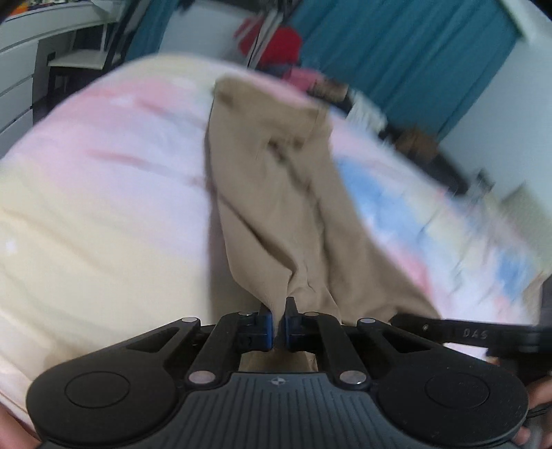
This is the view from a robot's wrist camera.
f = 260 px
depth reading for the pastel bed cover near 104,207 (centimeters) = 21
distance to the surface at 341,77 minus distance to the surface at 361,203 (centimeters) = 110
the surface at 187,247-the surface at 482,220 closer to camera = surface at 187,247
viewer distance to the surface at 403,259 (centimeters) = 45
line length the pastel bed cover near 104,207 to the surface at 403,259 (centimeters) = 48
